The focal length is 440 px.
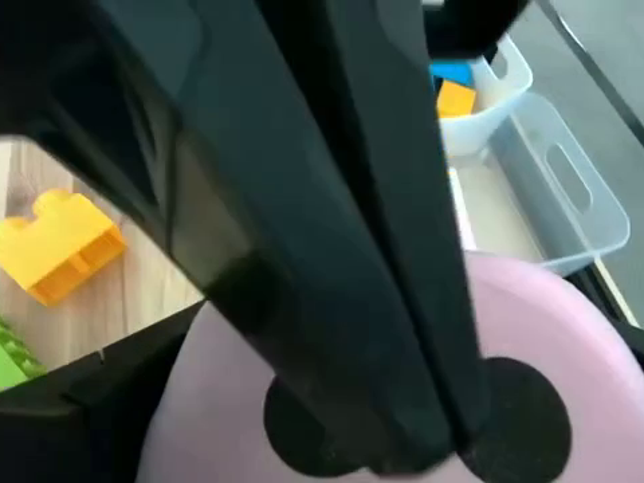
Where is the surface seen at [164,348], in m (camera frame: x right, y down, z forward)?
(-0.028, 0.019, 0.079)

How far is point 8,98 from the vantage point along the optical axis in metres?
0.066

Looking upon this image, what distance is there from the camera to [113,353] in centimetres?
7.7

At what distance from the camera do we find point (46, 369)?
10.45 inches

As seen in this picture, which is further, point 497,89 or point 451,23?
point 497,89

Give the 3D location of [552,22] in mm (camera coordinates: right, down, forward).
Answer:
(1095, -1044, 2010)

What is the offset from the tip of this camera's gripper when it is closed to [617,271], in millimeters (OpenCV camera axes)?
(939, 78, 1241)

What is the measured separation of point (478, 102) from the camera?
0.398 meters

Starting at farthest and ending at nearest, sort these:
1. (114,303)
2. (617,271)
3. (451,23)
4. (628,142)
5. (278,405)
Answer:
(628,142) → (617,271) → (114,303) → (451,23) → (278,405)

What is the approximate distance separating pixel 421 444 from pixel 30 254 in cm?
30.8

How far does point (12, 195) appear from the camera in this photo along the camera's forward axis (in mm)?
333

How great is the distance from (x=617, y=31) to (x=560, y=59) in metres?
0.468

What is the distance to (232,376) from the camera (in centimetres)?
6.4

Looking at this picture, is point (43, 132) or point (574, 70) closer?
point (43, 132)

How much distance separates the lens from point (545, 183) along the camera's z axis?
338 millimetres

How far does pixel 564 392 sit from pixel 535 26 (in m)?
2.381

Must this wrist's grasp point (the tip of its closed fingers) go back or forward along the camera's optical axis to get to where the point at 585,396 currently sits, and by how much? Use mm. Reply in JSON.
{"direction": "back", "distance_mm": 50}

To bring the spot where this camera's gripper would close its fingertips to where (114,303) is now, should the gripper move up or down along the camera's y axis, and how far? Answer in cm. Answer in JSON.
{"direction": "down", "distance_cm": 2.3}

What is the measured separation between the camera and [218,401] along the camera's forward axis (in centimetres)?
6.3

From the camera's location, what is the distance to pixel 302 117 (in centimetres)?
3.9

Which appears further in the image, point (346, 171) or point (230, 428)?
point (230, 428)

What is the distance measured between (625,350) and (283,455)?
53 mm

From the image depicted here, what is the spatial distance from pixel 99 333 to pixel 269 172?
29.5 centimetres

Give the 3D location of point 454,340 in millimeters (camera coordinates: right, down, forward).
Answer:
(12, 9, 39)

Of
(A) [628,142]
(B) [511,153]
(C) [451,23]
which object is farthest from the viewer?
(A) [628,142]

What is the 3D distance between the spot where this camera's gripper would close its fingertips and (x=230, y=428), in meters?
0.056

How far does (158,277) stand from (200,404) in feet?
0.880
